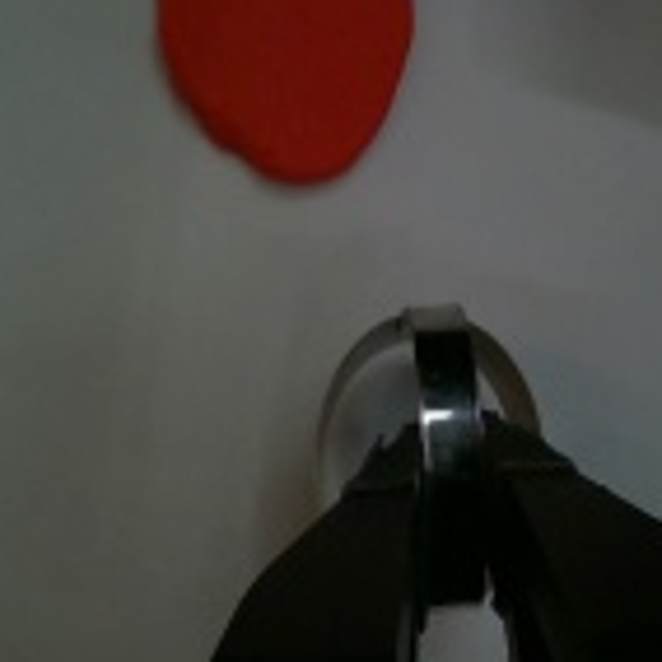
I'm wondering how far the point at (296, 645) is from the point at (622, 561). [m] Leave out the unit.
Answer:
0.039
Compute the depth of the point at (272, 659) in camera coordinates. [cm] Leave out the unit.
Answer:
7.5
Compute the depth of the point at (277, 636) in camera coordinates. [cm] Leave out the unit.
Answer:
7.8
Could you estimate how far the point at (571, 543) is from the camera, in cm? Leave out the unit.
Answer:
8.9
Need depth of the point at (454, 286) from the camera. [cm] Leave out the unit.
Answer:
21.8
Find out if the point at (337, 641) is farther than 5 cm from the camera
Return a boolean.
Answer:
True
